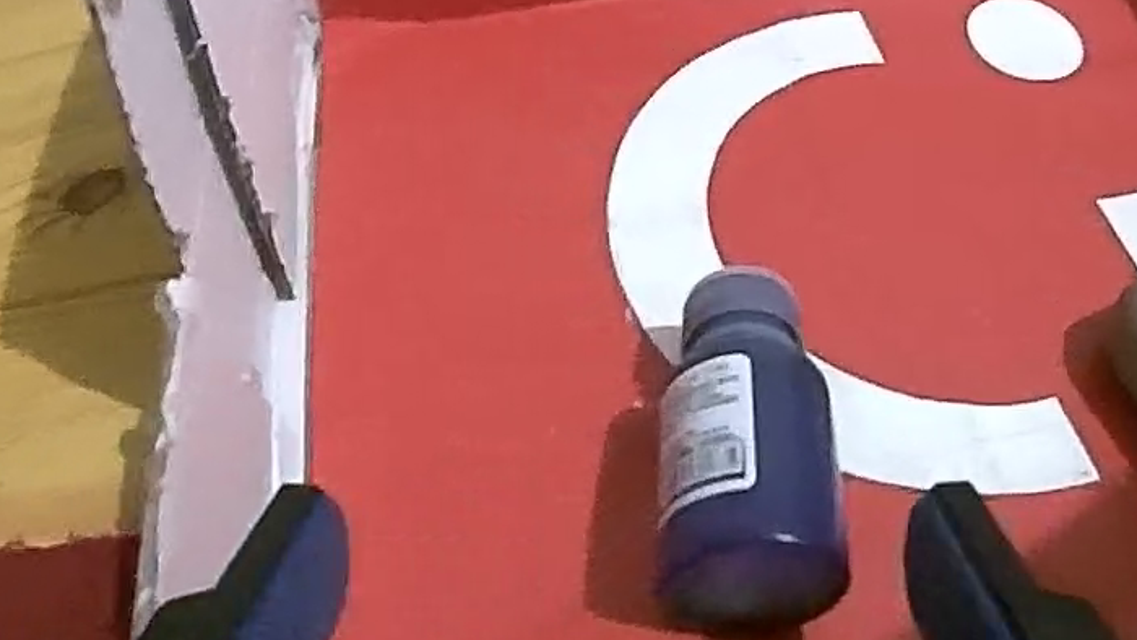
Based on the image, is the dark blue bottle at [752, 533] more than 5 cm across? No.
To place the dark blue bottle at [752, 533] at the horizontal centre of the image, should we move it left or right? left
